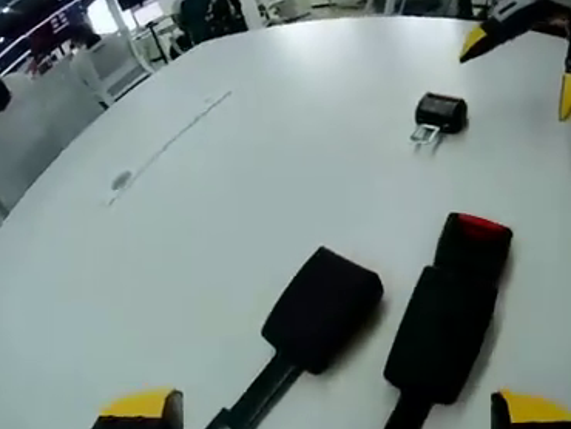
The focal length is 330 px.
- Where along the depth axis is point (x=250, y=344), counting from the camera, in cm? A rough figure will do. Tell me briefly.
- Around 22cm.
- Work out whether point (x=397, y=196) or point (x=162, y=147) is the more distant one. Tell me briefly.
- Point (x=162, y=147), I'd say.
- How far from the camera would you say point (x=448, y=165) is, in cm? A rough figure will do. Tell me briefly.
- About 28cm from the camera.
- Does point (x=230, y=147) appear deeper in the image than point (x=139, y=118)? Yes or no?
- No.
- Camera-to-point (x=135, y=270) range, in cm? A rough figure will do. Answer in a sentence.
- It's about 32cm away.
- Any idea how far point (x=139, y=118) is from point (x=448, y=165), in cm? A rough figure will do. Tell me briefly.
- Estimated: 65cm.
